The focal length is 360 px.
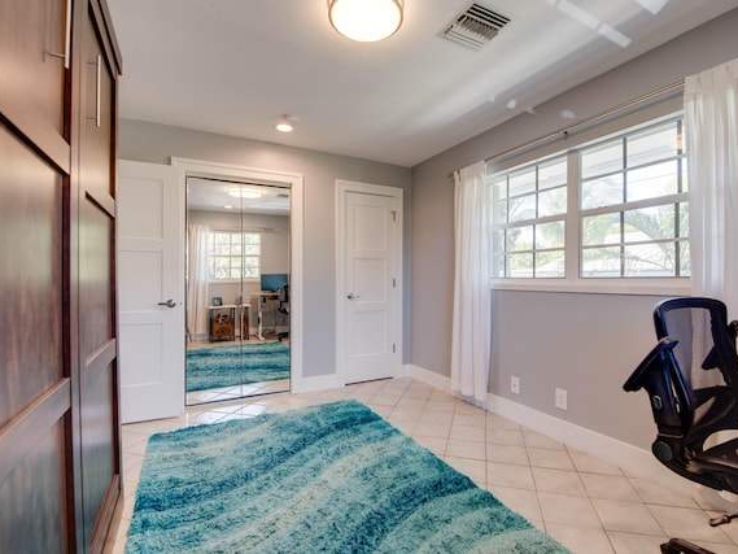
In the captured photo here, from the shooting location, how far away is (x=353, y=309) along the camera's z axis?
12.6 ft

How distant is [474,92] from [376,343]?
2.57 m

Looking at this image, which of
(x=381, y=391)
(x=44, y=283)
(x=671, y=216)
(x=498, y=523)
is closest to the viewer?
(x=44, y=283)

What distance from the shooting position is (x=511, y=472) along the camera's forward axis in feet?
6.94

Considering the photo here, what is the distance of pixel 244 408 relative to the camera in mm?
3154

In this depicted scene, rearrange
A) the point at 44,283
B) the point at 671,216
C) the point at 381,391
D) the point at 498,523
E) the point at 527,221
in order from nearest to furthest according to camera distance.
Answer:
the point at 44,283
the point at 498,523
the point at 671,216
the point at 527,221
the point at 381,391

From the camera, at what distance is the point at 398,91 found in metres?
2.52

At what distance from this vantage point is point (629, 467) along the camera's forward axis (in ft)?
6.95

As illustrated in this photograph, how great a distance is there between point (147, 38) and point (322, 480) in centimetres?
258

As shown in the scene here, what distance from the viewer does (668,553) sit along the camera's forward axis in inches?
56.1

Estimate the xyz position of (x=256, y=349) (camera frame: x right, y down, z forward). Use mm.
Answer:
(-1131, 727, 3631)

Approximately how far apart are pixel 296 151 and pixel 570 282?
2.67m

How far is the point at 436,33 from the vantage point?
6.27ft

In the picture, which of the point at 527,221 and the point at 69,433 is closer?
the point at 69,433

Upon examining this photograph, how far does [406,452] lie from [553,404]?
44.2 inches

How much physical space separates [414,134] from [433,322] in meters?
1.87

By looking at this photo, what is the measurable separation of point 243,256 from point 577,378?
295cm

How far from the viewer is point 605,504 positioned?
1.82 m

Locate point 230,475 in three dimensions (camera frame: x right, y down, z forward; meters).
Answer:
(-0.79, 1.12, 2.06)

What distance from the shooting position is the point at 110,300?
1.55 meters

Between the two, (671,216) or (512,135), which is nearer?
(671,216)

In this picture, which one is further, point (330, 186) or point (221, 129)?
point (330, 186)

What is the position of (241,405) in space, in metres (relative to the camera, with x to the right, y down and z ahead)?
(-1.13, 1.14, 3.21)
